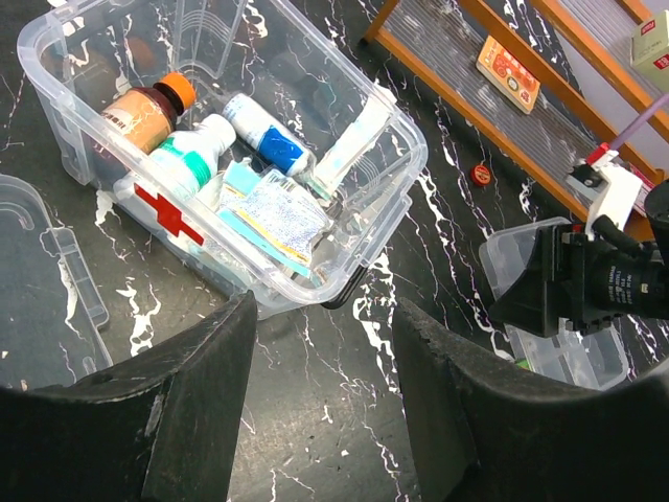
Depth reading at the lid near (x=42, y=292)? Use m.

0.280 m

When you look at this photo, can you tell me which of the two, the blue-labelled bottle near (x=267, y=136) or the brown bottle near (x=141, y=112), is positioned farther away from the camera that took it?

The blue-labelled bottle

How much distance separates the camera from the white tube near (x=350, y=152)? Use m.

0.340 m

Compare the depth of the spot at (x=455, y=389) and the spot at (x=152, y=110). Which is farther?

The spot at (x=152, y=110)

